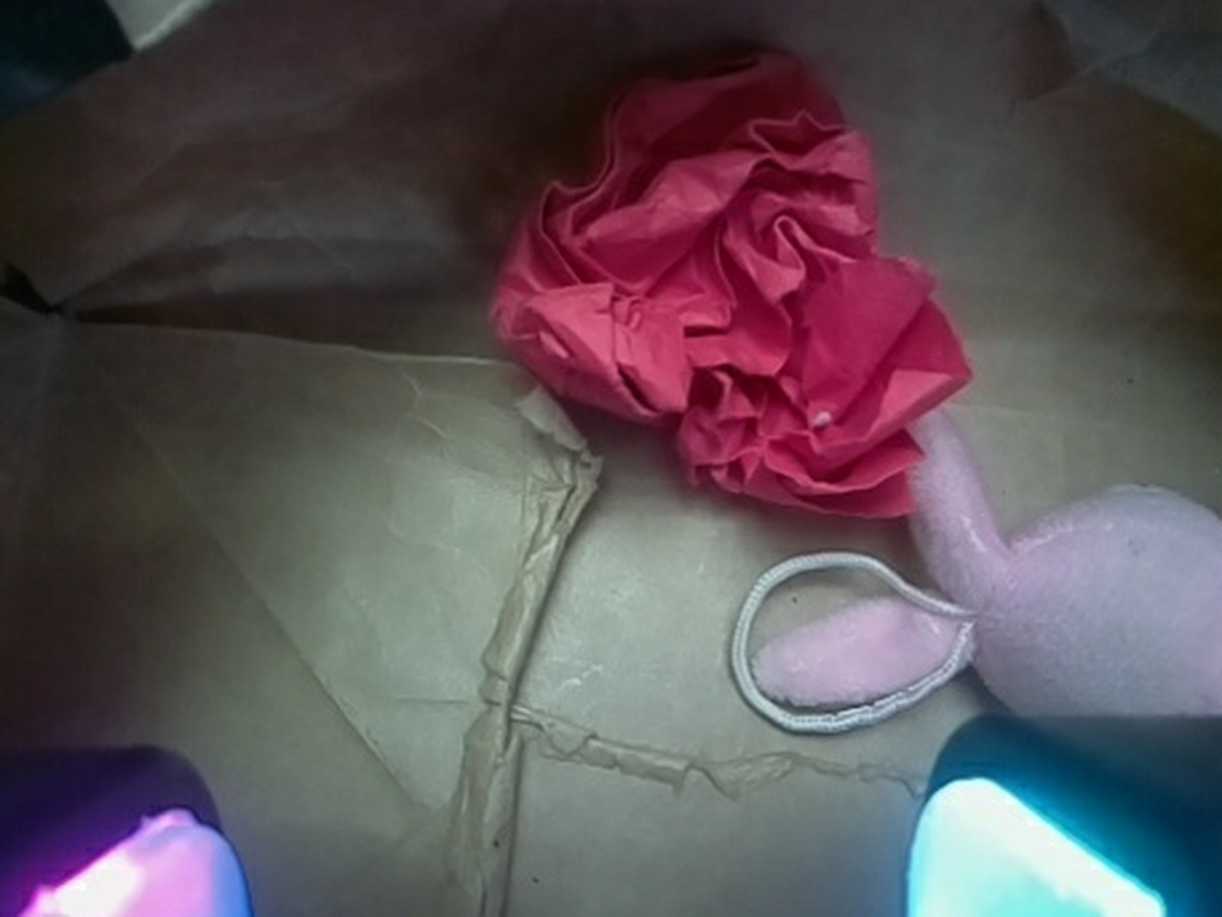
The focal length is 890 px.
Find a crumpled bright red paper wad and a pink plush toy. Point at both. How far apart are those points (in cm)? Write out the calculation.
Crumpled bright red paper wad: pixel (731, 284), depth: about 11.9 cm
Pink plush toy: pixel (1137, 605), depth: about 10.6 cm
Difference across the image: about 6.4 cm
Depth difference = 11.9 - 10.6 = 1.3 cm
Straight-line distance = sqrt(difference across the image^2 + depth difference^2) = sqrt(6.4^2 + 1.3^2) = 6.5 cm
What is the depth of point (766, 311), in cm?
11.9
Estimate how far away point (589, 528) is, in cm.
14.0
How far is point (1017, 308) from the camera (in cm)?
14.6
